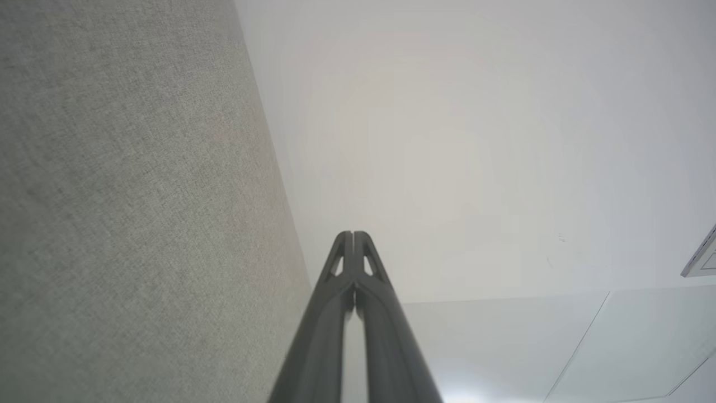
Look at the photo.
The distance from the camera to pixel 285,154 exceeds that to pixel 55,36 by 44.4 cm.
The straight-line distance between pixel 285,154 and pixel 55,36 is 44.5 cm.
